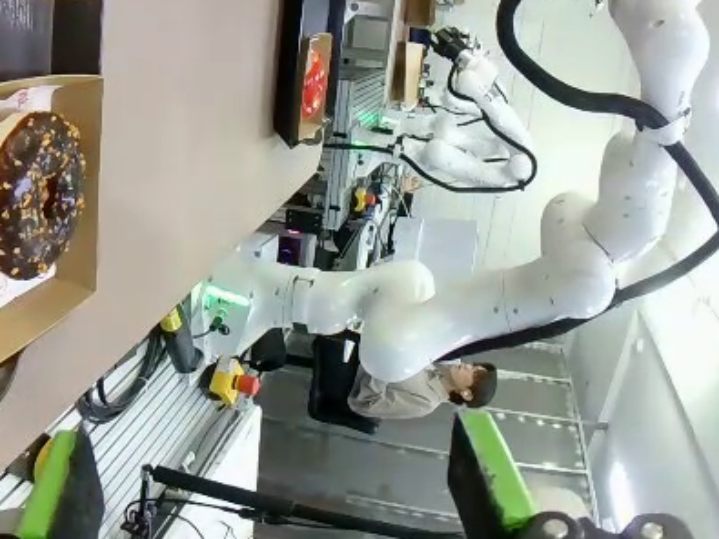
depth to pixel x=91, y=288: 409 mm
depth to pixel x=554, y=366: 5007 mm
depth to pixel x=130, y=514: 891 mm
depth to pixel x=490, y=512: 109 mm
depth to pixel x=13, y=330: 337 mm
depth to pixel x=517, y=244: 4212 mm
